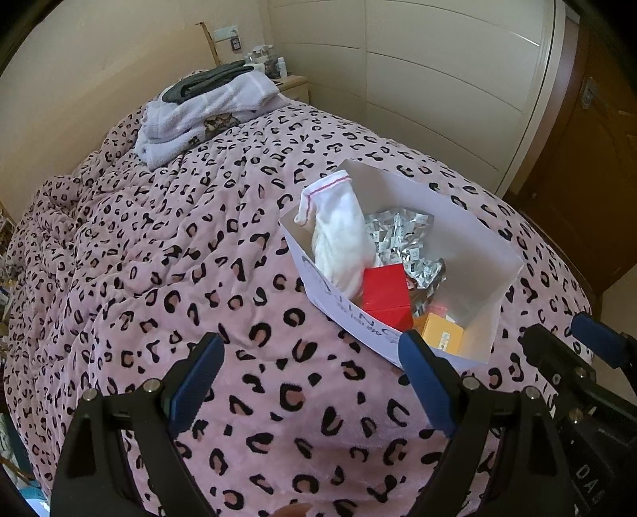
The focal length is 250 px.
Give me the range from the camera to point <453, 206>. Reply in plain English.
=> Approximately 19.0 centimeters.
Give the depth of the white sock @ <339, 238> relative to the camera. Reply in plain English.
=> Somewhere near 20.2 centimeters.
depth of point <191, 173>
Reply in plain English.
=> Its depth is about 56.6 centimeters.
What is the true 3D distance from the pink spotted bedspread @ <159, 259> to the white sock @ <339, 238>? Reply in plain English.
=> 35.9 centimeters or so.
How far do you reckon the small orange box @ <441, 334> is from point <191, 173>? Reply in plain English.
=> Close to 65.4 centimeters.
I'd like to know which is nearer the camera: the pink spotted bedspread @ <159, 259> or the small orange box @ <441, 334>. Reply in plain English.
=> The small orange box is closest.
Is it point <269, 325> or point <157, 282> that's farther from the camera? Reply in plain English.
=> Point <157, 282>, by depth.
